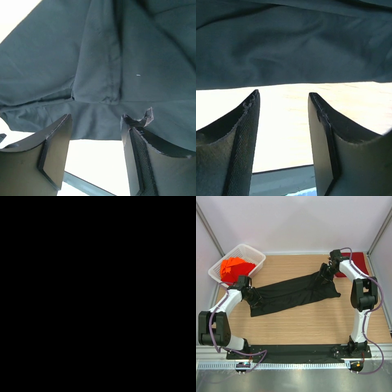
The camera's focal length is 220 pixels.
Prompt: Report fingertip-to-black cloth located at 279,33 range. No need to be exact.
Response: About 6 centimeters.

